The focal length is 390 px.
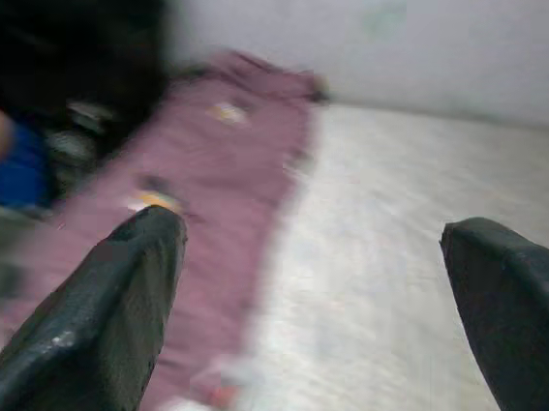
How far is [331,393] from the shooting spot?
1.601 feet

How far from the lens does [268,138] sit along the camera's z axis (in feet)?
3.29

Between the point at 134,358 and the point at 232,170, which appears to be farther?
the point at 232,170

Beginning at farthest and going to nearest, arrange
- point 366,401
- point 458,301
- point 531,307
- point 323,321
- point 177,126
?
point 177,126, point 323,321, point 366,401, point 458,301, point 531,307

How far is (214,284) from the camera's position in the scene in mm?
588

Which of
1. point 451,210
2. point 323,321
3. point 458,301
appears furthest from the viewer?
point 451,210

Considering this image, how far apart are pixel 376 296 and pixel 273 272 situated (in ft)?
0.56

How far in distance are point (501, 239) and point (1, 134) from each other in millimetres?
1023

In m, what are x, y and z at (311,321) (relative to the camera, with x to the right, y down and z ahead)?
(0.054, 0.171, 0.577)

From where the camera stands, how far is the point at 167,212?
95mm

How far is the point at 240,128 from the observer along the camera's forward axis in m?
1.04

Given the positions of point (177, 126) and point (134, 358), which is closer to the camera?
point (134, 358)

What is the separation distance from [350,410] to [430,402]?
0.338ft

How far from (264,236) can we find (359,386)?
0.29 m

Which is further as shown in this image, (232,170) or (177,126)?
(177,126)

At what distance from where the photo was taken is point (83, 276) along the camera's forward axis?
66 mm

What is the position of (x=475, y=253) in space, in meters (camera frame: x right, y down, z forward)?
(0.044, 0.011, 0.086)

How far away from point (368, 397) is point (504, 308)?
1.542 feet

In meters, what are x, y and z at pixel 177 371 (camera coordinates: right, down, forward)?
(-0.114, 0.196, 0.464)

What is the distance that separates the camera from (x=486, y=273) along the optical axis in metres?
0.08

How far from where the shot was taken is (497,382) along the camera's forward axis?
7.9 centimetres

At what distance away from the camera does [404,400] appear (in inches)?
18.97

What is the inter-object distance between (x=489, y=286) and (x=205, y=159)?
2.825 ft
